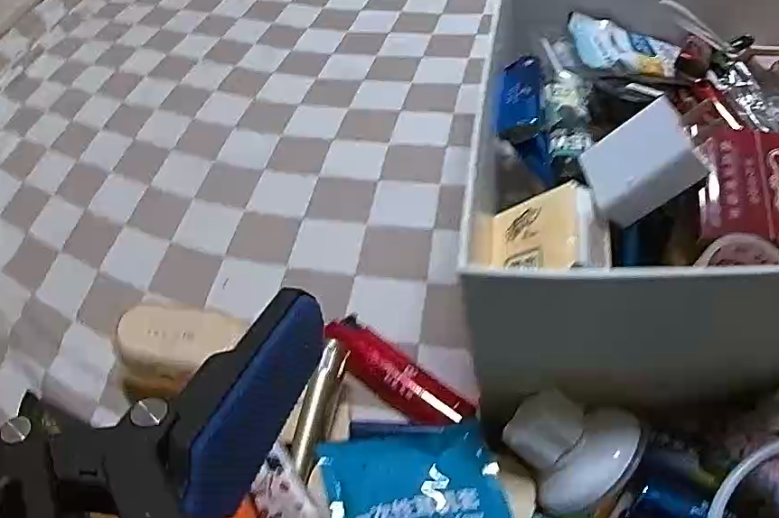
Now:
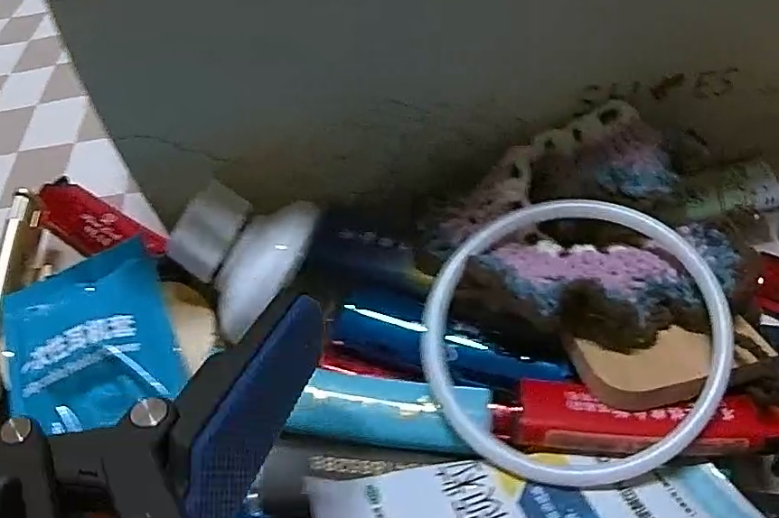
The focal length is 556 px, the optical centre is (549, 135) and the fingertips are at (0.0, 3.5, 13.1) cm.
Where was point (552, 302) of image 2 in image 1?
out of view
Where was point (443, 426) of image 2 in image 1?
out of view
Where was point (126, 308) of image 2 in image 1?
[467, 481]
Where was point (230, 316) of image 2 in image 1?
[559, 496]
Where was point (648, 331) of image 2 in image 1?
out of view
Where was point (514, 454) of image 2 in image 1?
out of view
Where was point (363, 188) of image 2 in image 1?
[661, 398]
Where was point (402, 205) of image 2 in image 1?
[692, 417]
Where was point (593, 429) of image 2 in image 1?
out of view
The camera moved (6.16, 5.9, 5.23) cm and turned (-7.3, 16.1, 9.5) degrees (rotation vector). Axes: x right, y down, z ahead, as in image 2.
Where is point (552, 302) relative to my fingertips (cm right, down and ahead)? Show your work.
Same point in image 1: out of view, so can't triangulate
Estimated depth ≈ 13.9 cm
Right of the camera = (x - centre x) · depth / focal length = (552 - 549) · 13.9 / 556 = 0.1 cm
Down from the camera = (y - centre y) · depth / focal length = (302 - 135) · 13.9 / 556 = 4.2 cm
Offset = (right, down, depth) - fingertips = (0.1, 4.2, 13.9) - (0.0, 3.5, 13.1) = (0.1, 0.7, 0.8) cm
Between the fingers? maybe
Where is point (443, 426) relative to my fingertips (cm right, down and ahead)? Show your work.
Same point in image 1: out of view, so can't triangulate
Estimated depth ≈ 12.4 cm
Right of the camera ≈ -2.7 cm
Down from the camera ≈ 7.3 cm
Offset = (right, down, depth) - fingertips = (-2.7, 7.3, 12.4) - (0.0, 3.5, 13.1) = (-2.7, 3.8, -0.7) cm
Between the fingers? no
